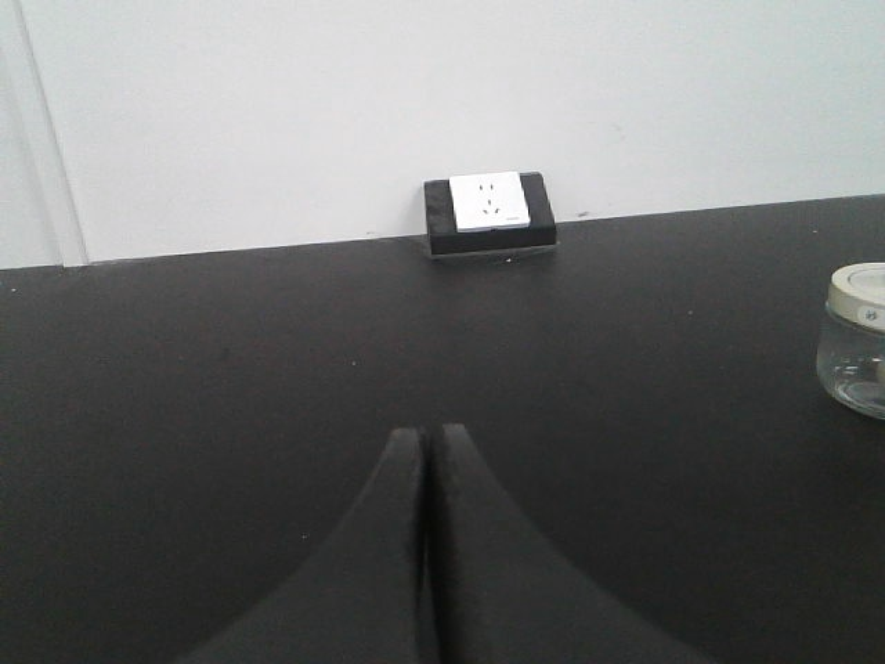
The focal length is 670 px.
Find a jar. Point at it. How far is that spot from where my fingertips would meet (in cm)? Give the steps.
Where the fingertips would meet: at (432, 470), depth ≈ 12.0 cm
Jar: at (852, 335), depth ≈ 41.1 cm
Forward = object depth - fingertip depth = 41.1 - 12.0 = 29.1 cm
Right of the fingertips ≈ 25.3 cm
Down from the fingertips ≈ -0.9 cm
Distance = √(forward² + right² + down²) = √(29.1² + 25.3² + (-0.9)²) = 38.6 cm
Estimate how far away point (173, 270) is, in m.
0.780
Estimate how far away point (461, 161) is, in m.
0.828
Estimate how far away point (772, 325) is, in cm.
55.2
